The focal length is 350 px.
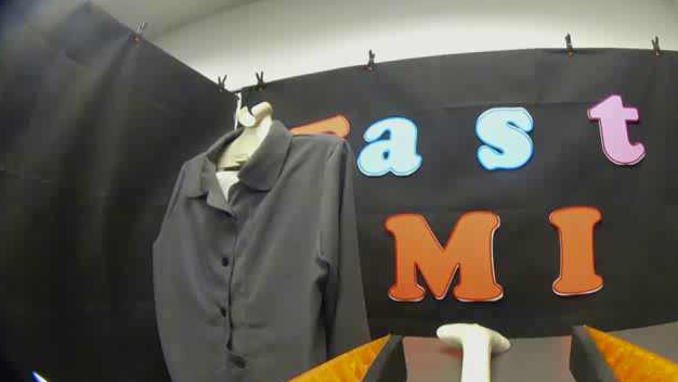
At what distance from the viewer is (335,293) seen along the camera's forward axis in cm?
51.8

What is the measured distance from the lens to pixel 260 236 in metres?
0.582

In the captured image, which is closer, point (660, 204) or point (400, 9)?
point (660, 204)

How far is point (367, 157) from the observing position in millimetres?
1290

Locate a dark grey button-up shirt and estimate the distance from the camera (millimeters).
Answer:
(259, 266), 562 millimeters

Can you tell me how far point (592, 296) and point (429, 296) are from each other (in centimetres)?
54.1

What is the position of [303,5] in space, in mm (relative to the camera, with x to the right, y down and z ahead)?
(-428, -1610, 2465)

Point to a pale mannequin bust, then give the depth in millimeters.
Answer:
[249, 134], 719 millimeters

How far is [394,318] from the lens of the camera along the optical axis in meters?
1.132

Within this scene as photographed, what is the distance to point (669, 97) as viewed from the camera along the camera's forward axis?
851 millimetres

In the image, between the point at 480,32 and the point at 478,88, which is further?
the point at 480,32

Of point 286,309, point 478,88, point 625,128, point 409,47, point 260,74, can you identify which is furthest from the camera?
point 409,47

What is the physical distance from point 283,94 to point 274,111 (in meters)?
0.101

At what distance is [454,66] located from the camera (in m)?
1.271

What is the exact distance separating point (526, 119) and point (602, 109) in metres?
0.295

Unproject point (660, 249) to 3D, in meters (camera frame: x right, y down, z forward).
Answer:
(0.997, 0.227, 0.774)

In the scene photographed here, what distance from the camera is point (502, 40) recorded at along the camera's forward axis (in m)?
1.729

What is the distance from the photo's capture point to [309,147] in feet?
2.046

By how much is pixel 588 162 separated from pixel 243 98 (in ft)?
5.312
